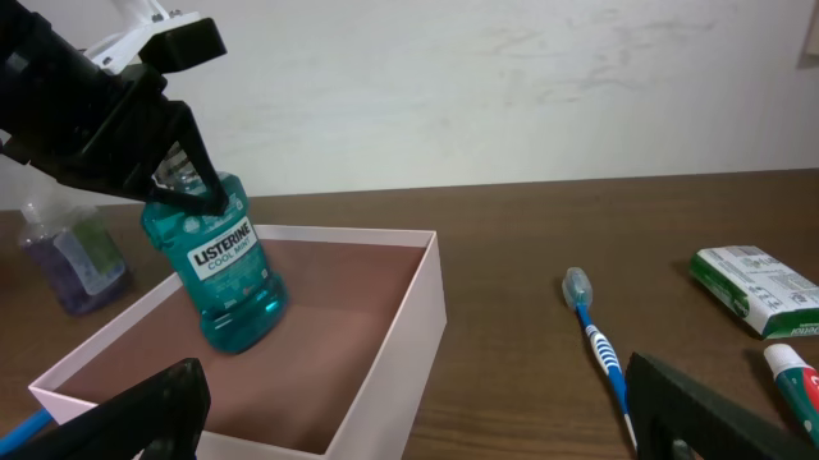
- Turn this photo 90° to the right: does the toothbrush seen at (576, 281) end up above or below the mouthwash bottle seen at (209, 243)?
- below
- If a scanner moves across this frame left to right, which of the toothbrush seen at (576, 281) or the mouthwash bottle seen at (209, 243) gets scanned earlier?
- the mouthwash bottle
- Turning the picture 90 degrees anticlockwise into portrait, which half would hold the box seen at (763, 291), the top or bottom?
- top
